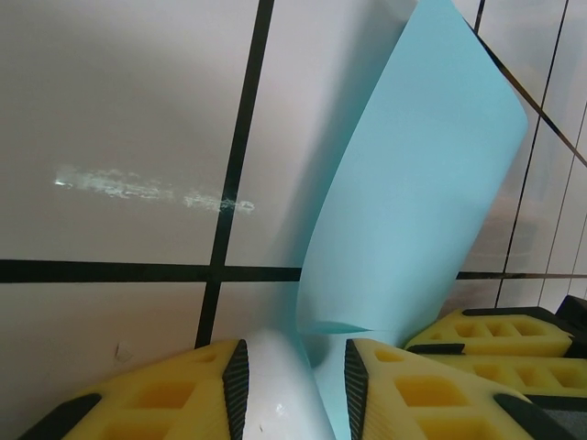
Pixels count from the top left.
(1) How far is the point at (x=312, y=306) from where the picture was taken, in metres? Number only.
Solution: 0.109
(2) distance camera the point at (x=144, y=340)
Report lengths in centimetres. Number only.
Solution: 7.7
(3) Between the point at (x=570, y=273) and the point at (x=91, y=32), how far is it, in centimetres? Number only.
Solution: 42.9
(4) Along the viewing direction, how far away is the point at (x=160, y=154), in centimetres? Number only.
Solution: 7.2
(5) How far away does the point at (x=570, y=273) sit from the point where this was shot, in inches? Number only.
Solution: 13.8
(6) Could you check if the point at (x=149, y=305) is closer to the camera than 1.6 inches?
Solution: no
